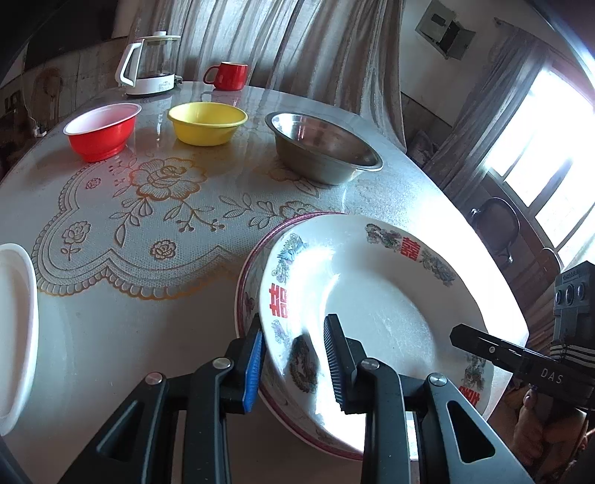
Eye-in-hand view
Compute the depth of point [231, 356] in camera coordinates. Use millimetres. About 83 millimetres from the camera.
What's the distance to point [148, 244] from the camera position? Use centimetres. It's roughly 15.5 centimetres from the lens.
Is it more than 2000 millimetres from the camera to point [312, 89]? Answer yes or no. no
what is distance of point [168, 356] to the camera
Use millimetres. That's 115 millimetres.
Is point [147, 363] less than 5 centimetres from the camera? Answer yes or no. no
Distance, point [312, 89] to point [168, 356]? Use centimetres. About 186.5 centimetres.
